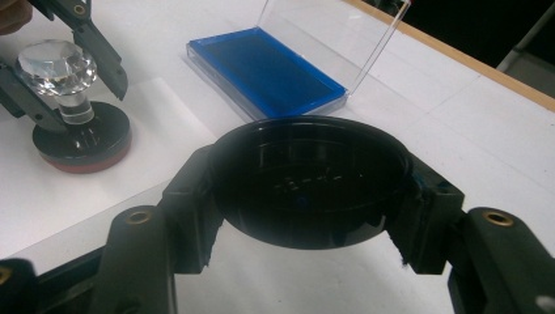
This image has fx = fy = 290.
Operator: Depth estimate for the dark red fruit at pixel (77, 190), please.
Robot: Dark red fruit not found
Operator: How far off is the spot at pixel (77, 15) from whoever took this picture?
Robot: 15.8 centimeters
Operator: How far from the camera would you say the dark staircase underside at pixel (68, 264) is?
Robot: Can't see any dark staircase underside
